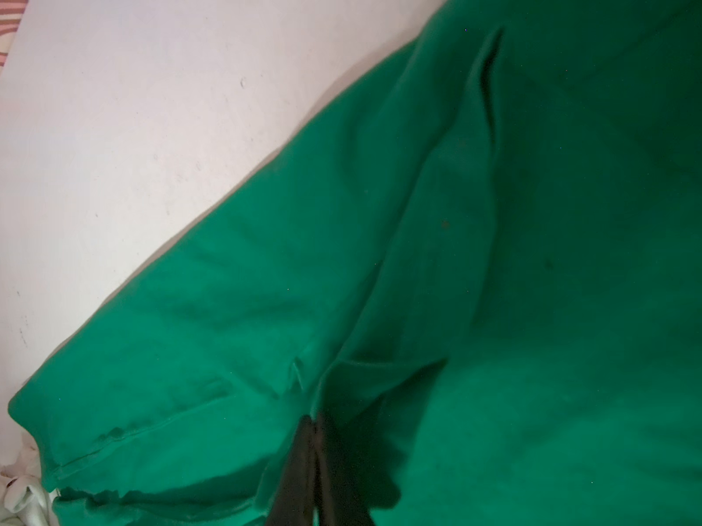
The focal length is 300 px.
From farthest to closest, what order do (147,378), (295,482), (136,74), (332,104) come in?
(147,378)
(136,74)
(332,104)
(295,482)

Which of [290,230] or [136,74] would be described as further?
[136,74]

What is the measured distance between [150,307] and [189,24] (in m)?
0.152

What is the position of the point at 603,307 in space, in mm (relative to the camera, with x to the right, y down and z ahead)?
(74, 12, 99)

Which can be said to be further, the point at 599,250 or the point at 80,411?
the point at 80,411

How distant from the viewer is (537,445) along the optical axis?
0.356ft

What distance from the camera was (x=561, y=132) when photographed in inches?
3.77

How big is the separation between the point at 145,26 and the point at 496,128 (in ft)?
0.649

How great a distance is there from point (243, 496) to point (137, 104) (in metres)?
0.238

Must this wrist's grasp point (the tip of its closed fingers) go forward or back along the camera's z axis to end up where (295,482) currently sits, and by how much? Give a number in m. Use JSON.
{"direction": "back", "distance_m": 0.029}

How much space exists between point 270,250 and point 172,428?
0.147 meters

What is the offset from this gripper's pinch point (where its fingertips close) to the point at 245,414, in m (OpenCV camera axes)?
(-0.045, 0.029, 0.064)

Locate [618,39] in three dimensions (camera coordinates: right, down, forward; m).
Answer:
(0.071, -0.056, 0.090)

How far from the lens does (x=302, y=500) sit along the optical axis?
0.060 m

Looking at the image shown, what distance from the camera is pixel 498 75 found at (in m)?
0.096

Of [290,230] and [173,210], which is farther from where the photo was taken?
[173,210]

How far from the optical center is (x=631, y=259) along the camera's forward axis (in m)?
0.095

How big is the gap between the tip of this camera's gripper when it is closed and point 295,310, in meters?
0.052

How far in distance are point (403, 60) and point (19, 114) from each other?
345mm

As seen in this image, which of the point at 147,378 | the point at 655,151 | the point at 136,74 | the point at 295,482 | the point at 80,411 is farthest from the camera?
the point at 80,411

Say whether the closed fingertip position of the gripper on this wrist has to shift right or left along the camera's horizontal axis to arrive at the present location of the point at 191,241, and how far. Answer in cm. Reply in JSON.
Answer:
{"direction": "left", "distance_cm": 7.5}

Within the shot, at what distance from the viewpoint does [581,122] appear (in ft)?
0.309

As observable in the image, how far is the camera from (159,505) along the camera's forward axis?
8.25 inches

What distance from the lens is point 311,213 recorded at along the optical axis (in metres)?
0.125

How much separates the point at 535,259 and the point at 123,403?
276 millimetres

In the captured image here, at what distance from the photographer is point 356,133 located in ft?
0.371

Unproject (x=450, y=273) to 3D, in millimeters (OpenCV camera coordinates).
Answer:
(34, 4, 108)
